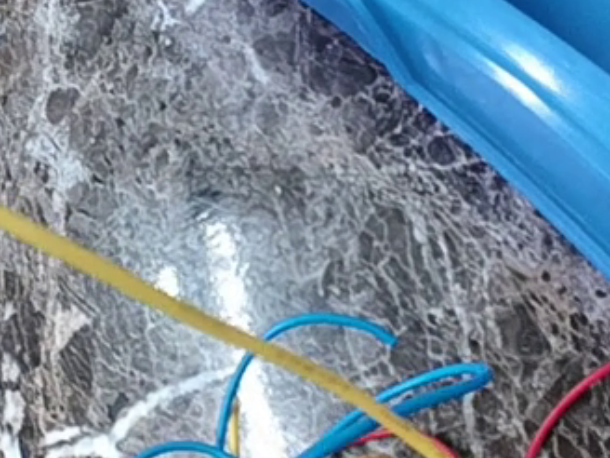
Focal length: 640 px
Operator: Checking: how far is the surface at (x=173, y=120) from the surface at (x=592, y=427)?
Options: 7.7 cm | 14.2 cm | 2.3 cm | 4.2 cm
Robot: 14.2 cm
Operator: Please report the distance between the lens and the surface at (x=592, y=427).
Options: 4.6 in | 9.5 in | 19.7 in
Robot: 4.6 in
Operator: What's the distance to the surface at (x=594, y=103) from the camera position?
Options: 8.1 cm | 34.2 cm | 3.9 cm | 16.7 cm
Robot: 8.1 cm
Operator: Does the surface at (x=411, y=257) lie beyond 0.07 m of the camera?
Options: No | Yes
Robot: Yes
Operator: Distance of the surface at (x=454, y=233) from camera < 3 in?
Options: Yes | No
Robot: No
